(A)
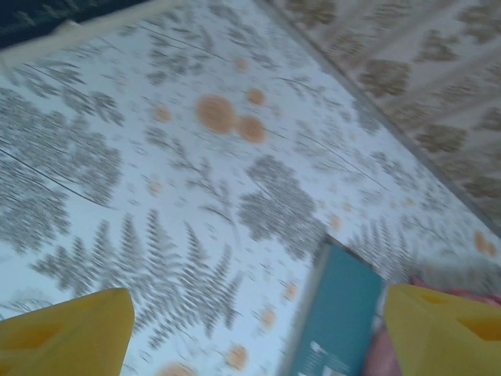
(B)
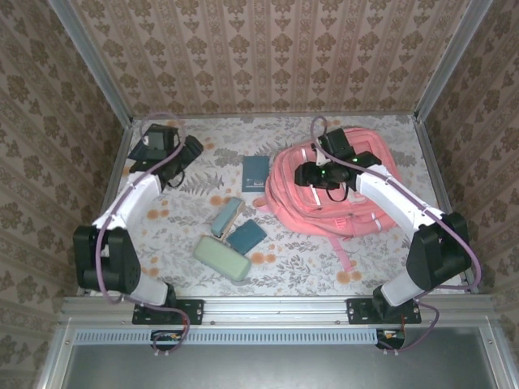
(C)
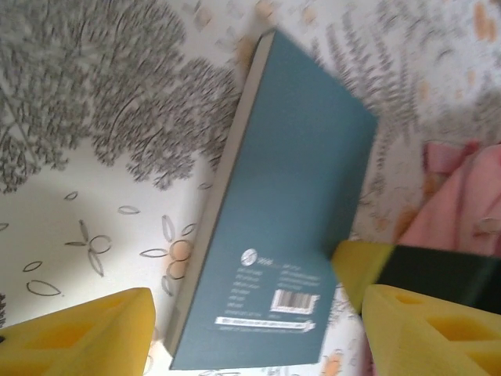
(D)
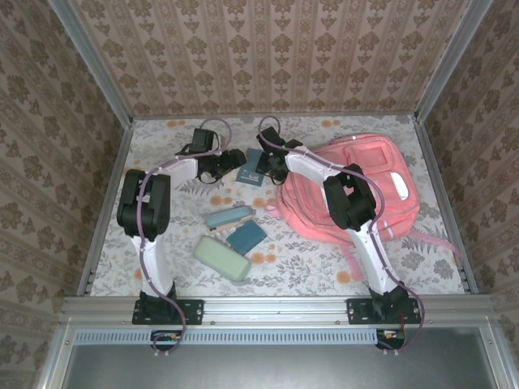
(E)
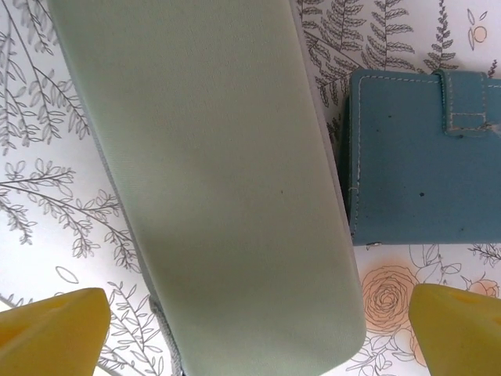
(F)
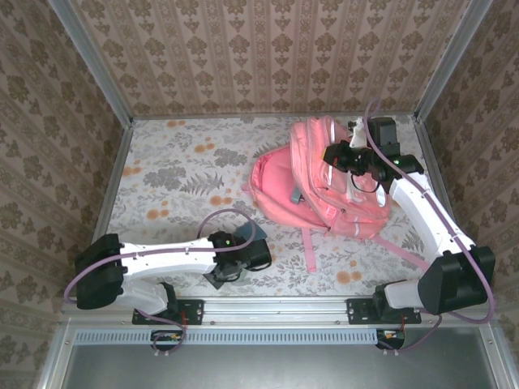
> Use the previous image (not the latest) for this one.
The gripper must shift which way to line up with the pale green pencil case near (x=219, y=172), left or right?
left
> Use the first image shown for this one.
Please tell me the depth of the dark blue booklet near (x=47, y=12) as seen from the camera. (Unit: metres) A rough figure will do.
approximately 0.22 m
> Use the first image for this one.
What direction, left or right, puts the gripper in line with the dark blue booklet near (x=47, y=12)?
left
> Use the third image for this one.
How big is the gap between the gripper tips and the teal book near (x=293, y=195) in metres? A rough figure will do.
approximately 0.06 m
